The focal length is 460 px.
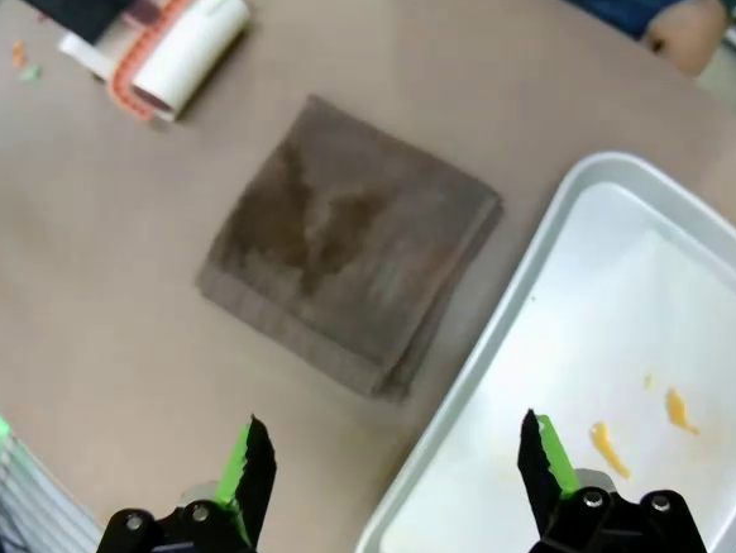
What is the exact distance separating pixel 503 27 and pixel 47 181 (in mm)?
486

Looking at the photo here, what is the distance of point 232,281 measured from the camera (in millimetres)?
340

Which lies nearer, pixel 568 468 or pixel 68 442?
pixel 568 468

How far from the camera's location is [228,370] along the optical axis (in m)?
0.335

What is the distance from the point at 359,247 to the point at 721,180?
27.1cm

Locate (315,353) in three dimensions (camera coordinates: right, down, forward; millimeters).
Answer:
(-37, 54, 318)

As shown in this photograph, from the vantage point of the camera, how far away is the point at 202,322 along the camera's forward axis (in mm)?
346

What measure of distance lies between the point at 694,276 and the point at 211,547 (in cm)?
31.5

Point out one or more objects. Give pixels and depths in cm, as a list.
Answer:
- brown cloth (344, 239): 31.9 cm

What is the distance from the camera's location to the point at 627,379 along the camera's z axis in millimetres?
264

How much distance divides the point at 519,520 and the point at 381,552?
10.1 centimetres

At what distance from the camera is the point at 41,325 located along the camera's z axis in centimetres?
40.0

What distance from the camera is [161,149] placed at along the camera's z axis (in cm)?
38.1

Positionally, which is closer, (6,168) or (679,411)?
(679,411)

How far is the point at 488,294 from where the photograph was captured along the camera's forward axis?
0.963ft

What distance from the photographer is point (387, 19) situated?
341mm

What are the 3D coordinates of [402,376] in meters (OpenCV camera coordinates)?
(0.023, 0.066, 0.299)

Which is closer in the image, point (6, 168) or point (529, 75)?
point (529, 75)
